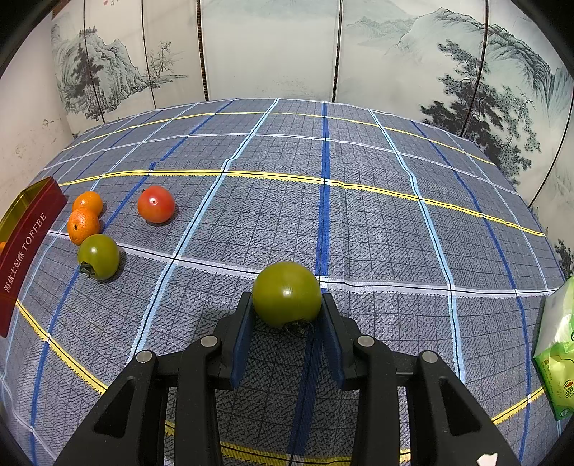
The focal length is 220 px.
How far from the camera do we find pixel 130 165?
246 millimetres

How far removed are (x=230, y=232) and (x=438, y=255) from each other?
0.171 metres

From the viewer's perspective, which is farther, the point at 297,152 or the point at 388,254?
the point at 297,152

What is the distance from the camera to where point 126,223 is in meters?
0.171

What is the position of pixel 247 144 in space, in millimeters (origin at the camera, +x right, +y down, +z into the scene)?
(-48, -127, 260)

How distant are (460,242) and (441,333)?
0.330 ft

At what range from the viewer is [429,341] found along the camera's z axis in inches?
4.26

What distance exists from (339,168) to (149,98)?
124.7cm

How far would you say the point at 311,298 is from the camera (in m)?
0.100

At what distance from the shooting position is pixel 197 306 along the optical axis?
0.126 metres

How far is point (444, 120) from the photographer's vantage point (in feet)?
1.734

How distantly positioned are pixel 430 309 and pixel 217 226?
17.0 centimetres

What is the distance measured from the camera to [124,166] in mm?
247

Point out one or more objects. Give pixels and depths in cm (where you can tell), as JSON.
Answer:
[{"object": "green packet", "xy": [558, 351]}, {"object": "red tomato", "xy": [155, 204], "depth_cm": 15.4}, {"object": "green tomato", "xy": [286, 293], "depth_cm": 9.7}, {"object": "blue-and-grey checked cloth", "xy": [377, 233], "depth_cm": 16.5}]

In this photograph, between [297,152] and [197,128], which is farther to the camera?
[197,128]

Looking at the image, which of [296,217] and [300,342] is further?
[296,217]

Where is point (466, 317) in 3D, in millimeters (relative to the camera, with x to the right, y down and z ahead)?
(134, 54, 115)

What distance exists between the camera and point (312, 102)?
1.342 feet
